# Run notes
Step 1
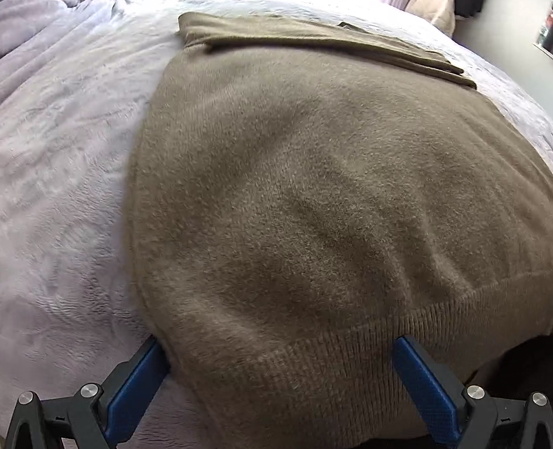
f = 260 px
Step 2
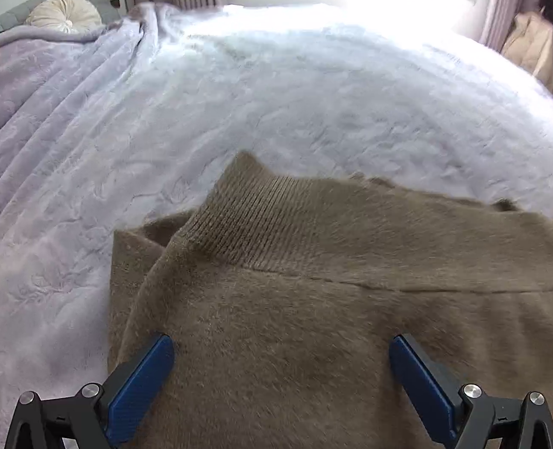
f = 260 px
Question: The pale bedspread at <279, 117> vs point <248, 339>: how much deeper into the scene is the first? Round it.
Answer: 0.13m

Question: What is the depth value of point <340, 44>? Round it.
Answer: 0.42m

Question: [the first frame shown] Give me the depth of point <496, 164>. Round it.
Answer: 0.16m

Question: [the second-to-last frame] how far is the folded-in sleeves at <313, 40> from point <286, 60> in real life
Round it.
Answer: 0.08m

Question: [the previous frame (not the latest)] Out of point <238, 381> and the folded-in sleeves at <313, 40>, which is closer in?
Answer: point <238, 381>

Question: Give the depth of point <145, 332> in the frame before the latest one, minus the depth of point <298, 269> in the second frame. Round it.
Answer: -0.03m

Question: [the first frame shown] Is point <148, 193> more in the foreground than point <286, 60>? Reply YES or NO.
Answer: YES

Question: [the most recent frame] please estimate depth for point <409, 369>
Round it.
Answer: 0.08m

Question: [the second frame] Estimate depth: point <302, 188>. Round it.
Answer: 0.16m

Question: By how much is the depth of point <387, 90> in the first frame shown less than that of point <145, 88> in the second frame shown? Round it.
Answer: 0.14m

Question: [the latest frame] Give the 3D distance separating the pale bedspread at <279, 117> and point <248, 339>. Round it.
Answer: 0.20m

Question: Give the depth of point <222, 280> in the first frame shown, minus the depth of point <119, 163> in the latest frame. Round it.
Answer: -0.12m

